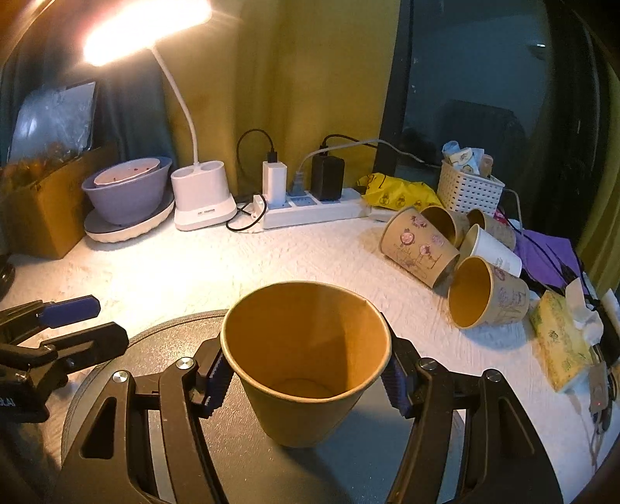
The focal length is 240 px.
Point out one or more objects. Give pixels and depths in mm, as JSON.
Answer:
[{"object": "yellow printed bag", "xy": [399, 194], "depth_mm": 351}, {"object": "lavender bowl", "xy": [126, 198], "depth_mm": 264}, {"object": "plain mustard-brown paper cup", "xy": [306, 365], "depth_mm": 138}, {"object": "white lattice basket", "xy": [469, 192], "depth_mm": 311}]

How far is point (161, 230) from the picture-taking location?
323mm

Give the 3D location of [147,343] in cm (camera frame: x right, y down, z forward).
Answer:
(-14.2, 8.0, 16.7)

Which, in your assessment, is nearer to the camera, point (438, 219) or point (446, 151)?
point (438, 219)

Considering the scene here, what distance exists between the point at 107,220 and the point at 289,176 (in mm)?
318

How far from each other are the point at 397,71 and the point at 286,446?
0.537m

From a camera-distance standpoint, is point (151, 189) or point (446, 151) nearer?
point (151, 189)

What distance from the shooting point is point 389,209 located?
0.373 meters

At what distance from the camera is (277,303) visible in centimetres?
12.0

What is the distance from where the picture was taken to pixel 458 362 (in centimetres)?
17.1

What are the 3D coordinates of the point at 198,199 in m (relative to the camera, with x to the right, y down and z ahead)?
(-0.174, -0.089, 0.349)

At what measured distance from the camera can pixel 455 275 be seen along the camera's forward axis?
0.227 m

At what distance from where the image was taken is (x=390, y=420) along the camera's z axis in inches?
5.22

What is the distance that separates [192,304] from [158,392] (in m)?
0.165

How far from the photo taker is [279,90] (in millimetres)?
309

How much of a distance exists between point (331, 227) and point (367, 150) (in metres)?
0.152

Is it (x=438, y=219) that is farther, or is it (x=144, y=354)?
(x=438, y=219)

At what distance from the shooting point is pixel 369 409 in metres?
0.141
